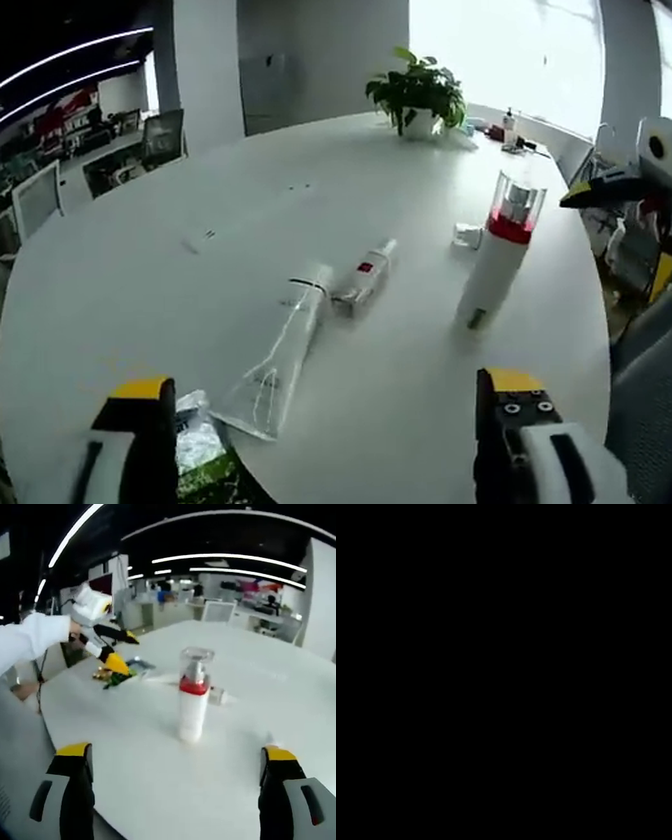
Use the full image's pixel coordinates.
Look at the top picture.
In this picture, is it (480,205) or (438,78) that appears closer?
(480,205)

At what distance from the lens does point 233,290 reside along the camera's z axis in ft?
0.990

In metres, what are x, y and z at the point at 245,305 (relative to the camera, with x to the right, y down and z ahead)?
(-0.098, 0.059, 0.282)

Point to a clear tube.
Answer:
(280, 351)

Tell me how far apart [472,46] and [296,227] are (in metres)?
2.471

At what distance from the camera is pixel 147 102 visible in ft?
12.067

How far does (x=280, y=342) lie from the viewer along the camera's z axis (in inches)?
9.60

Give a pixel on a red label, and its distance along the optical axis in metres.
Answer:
(366, 265), 0.295 metres

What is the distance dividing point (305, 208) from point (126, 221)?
1.302 ft

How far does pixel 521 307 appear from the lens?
269 mm

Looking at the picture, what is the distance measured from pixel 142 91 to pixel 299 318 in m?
5.745

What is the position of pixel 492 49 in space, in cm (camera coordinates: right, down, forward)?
(134.9, -171.4, 154.4)

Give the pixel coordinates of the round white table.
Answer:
(168, 328)

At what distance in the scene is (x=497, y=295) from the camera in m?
0.204

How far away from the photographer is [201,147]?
8.188 ft

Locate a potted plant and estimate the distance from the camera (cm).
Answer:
(413, 87), 80.0 cm

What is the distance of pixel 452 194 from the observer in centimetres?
52.5

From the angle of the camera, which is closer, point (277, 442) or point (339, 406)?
point (277, 442)

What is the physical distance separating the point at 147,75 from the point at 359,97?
424.9cm

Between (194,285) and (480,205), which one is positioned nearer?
(194,285)

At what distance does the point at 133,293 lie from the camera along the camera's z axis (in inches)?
11.41
